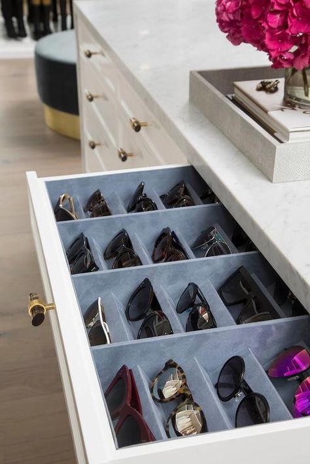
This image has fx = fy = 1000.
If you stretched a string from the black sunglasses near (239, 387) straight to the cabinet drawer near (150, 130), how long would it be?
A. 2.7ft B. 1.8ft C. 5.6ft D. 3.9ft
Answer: D
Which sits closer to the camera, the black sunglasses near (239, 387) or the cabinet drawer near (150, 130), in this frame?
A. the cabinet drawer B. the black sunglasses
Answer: B
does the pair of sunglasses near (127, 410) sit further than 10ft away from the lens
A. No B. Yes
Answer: A
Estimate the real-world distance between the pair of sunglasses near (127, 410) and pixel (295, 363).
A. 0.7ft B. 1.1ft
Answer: B
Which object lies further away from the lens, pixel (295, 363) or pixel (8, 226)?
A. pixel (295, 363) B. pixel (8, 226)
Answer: B
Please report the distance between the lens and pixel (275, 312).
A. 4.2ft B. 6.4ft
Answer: B
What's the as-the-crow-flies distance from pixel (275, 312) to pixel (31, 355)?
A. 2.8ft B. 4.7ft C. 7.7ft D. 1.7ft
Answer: B
